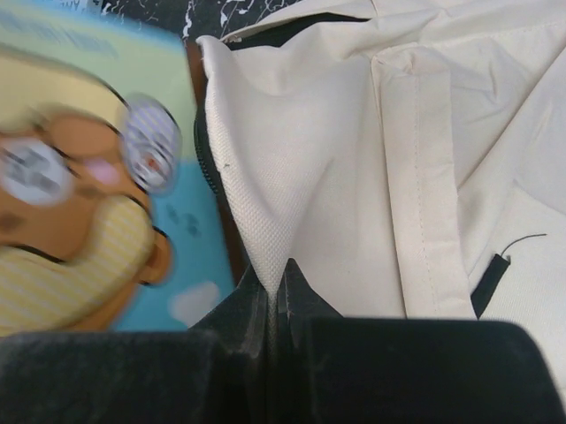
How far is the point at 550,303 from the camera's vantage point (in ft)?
0.852

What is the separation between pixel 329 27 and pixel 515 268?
213mm

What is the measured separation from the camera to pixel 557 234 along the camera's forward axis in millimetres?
257

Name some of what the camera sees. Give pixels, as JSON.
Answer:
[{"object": "student bag", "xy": [329, 177]}]

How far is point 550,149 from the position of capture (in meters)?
0.259

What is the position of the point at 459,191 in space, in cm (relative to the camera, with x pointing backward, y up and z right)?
(-26.2, 1.4, 12.0)

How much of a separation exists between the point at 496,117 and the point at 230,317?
0.247 meters

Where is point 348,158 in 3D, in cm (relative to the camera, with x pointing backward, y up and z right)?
(-26.3, 3.7, 4.5)

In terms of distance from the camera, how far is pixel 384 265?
0.268 meters

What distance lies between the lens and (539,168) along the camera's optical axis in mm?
260

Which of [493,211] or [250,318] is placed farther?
[493,211]

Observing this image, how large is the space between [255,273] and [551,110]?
0.823 feet

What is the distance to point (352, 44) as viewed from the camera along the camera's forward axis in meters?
0.277

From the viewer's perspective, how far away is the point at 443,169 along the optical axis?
0.258m

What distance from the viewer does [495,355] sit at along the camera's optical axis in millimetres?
32

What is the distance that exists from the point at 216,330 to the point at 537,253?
0.260m

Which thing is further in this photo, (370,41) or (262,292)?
(370,41)
